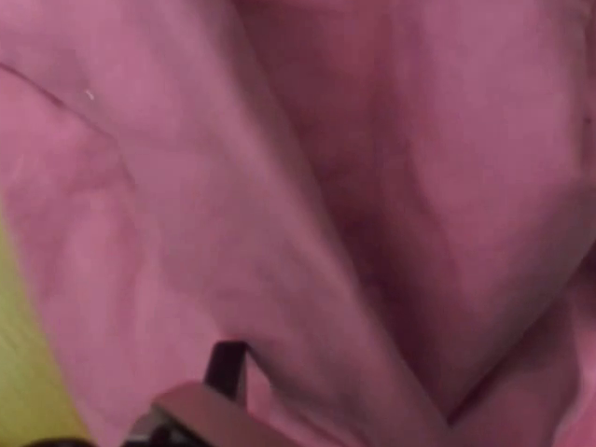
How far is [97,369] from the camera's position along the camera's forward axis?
0.207 metres

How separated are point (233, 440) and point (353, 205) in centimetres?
7.5

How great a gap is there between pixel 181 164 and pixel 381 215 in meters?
0.047

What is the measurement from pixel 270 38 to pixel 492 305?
0.080m

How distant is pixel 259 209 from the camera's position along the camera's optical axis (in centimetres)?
14.1

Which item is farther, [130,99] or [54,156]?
[54,156]

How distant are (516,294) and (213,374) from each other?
65 millimetres

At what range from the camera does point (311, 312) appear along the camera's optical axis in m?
0.141

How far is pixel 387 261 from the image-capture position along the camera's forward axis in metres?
0.159

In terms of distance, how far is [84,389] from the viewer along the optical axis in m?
0.211

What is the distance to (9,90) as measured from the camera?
20.5 centimetres

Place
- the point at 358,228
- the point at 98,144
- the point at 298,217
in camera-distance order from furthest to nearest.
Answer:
the point at 98,144 > the point at 358,228 > the point at 298,217

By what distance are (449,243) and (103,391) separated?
0.393 feet

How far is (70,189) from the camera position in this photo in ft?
0.677

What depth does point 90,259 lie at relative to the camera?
0.206 m

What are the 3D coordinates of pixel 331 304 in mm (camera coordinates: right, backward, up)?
(7, -139, -17)

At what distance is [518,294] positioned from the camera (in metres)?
0.142

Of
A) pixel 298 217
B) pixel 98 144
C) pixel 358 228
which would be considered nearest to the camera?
pixel 298 217

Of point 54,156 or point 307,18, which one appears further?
point 54,156

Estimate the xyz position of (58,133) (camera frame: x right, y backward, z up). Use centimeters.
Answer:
(-7.1, -20.5, 2.6)

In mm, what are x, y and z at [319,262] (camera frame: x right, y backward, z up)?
(4, -138, -8)
